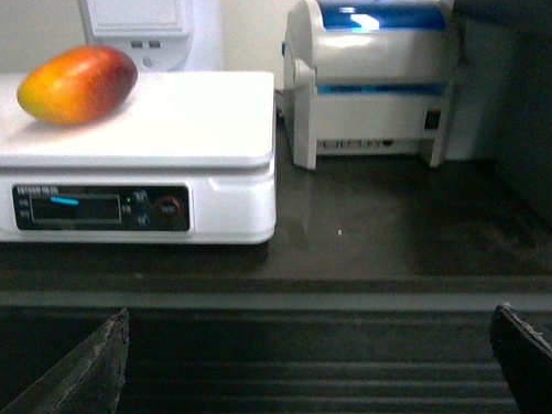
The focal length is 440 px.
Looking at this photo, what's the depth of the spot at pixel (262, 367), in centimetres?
Maybe 37.1cm.
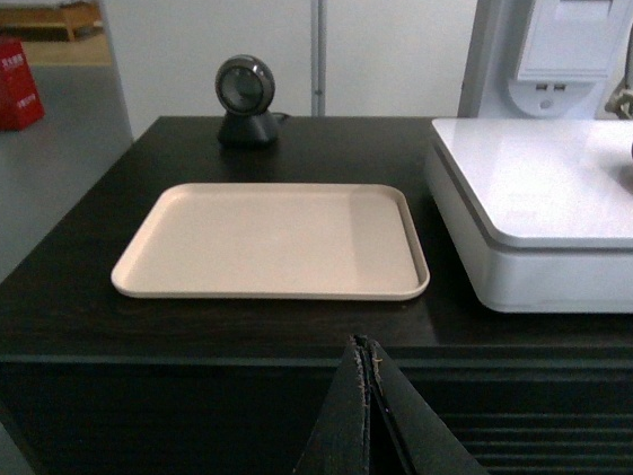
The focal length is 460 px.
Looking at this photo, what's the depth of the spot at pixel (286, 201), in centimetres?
Maybe 57.3cm.
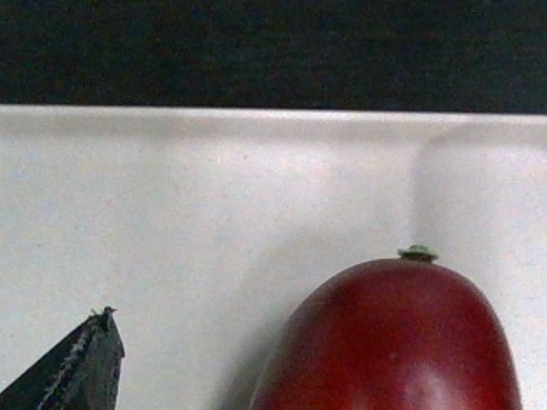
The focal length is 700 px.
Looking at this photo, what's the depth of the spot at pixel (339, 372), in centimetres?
Maybe 13.8cm.
